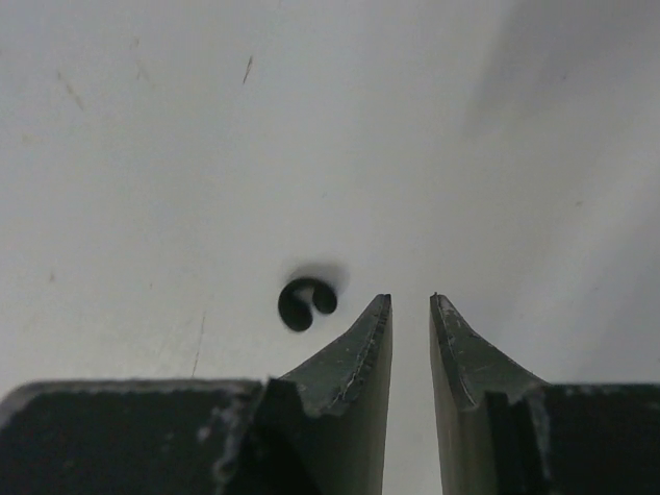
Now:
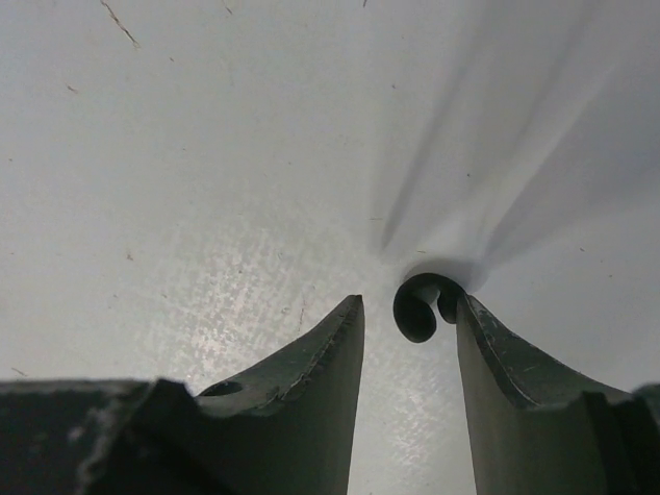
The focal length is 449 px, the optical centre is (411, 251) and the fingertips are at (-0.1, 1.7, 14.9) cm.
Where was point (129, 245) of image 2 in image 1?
[53, 268]
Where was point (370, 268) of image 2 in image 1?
[258, 276]
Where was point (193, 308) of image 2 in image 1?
[108, 325]
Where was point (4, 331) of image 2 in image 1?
out of view
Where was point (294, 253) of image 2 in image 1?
[195, 269]
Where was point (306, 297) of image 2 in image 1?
[206, 306]
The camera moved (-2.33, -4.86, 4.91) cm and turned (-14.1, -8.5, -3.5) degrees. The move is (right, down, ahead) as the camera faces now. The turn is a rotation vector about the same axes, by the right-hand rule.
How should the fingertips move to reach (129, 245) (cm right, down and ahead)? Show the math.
In image 1: (53, 268)
Lens distortion: small
With the camera's turn undone = (53, 268) rotated by (14.1, 8.5, 3.5) degrees = (147, 141)
Parallax in y = 141 − 245 = -104 px
Pixels from centre = 141 − 251 = -110 px
Depth = (focal length × move down − pixels from centre × move ahead) ÷ parallax = (449 × (-4.86) − (-110) × 4.91) ÷ (-104) = (-2182.14 − (-540.1)) ÷ (-104) = -1642.04 ÷ (-104) = 15.8 cm
Right of the camera = (x − centre x) × depth ÷ focal length = (129 − 411) × 15.8 ÷ 449 = -9.9 cm
Down from the camera = (y − centre y) × depth ÷ focal length = (245 − 251) × 15.8 ÷ 449 = -0.2 cm
Offset = (right, down, depth) − fingertips = (-9.9, -0.2, 15.8) − (-0.1, 1.7, 14.9) = (-9.8, -1.9, 0.9) cm
Between the fingers? no
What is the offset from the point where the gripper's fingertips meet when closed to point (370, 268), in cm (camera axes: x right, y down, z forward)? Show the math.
In image 1: (258, 276)
Lens distortion: small
With the camera's turn undone = (258, 276) rotated by (14.1, 8.5, 3.5) degrees = (330, 158)
Parallax in y = 158 − 268 = -110 px
Pixels from centre = 158 − 251 = -93 px
Depth = (focal length × move down − pixels from centre × move ahead) ÷ parallax = (449 × (-4.86) − (-93) × 4.91) ÷ (-110) = (-2182.14 − (-456.63)) ÷ (-110) = -1725.51 ÷ (-110) = 15.7 cm
Right of the camera = (x − centre x) × depth ÷ focal length = (370 − 411) × 15.7 ÷ 449 = -1.4 cm
Down from the camera = (y − centre y) × depth ÷ focal length = (268 − 251) × 15.7 ÷ 449 = 0.6 cm
Offset = (right, down, depth) − fingertips = (-1.4, 0.6, 15.7) − (-0.1, 1.7, 14.9) = (-1.3, -1.1, 0.8) cm
Between the fingers? maybe
